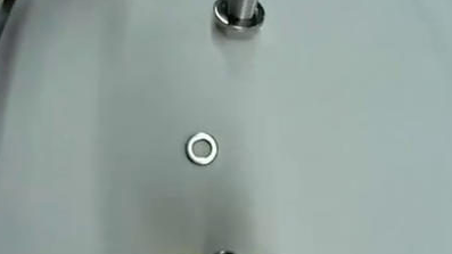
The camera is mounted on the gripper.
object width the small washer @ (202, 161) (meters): 0.02
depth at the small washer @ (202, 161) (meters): 0.14
